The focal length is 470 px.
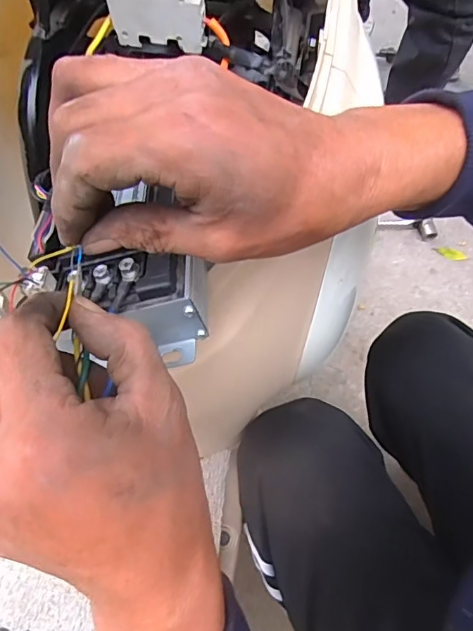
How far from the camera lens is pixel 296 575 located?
41.0 centimetres

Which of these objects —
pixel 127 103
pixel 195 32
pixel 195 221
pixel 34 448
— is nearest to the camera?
pixel 34 448

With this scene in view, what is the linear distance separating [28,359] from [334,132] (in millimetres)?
145

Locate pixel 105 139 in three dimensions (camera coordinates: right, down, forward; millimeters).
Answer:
(-45, -60, 165)

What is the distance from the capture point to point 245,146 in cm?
16.6

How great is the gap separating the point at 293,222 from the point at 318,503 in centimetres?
28.5

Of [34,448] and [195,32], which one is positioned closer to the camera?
[34,448]

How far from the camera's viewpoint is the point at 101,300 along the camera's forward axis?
0.23 metres

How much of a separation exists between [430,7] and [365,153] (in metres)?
0.82

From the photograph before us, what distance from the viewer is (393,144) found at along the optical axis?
0.20 m

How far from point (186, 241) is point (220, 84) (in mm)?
61

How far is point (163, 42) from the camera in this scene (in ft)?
1.34

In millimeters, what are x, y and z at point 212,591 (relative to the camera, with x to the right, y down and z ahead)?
(-10, 111, 186)

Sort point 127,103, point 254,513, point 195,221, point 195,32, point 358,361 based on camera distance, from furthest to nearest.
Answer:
point 358,361
point 254,513
point 195,32
point 195,221
point 127,103

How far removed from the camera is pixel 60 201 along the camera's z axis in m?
0.18

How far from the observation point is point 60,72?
0.18m

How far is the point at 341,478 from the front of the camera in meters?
0.39

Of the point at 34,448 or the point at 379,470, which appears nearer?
the point at 34,448

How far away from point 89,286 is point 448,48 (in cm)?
92.9

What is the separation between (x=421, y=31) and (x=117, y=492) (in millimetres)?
951

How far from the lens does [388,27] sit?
143.9cm

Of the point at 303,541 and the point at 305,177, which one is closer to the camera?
the point at 305,177

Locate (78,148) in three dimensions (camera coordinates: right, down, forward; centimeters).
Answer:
(-5.5, -5.8, 16.8)
